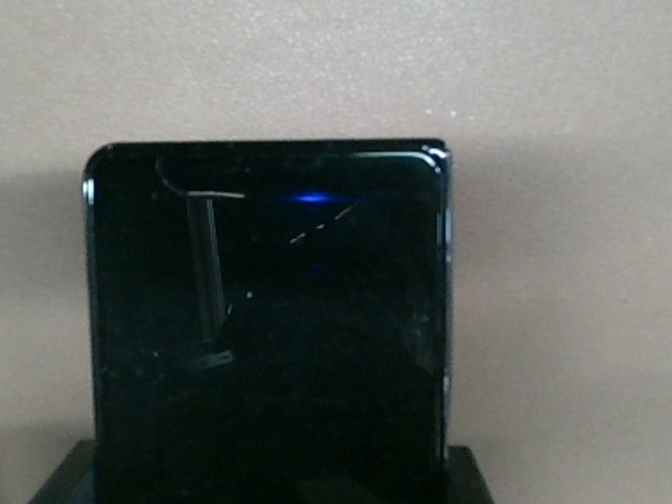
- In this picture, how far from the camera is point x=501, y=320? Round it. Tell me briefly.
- The camera is 0.17 m from point x=501, y=320.
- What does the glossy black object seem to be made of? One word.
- Plastic
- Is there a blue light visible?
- Yes, a small blue light glows near the top of the black object.
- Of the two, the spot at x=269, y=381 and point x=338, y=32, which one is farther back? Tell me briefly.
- Looks like point x=338, y=32.
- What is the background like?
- A plain beige surface
